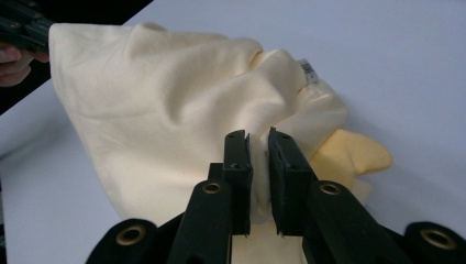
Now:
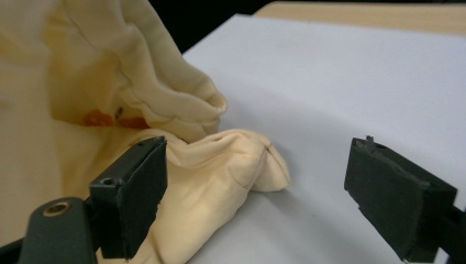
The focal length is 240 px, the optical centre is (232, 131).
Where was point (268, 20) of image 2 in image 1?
out of view
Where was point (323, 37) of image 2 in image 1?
out of view
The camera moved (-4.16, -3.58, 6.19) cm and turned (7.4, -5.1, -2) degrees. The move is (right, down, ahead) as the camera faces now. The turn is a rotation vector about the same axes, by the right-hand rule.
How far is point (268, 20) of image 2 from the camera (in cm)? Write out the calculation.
Same point in image 1: out of view, so can't triangulate
Depth ~ 45.0 cm
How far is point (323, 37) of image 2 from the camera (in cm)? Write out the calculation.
Same point in image 1: out of view, so can't triangulate
Depth ~ 33.9 cm
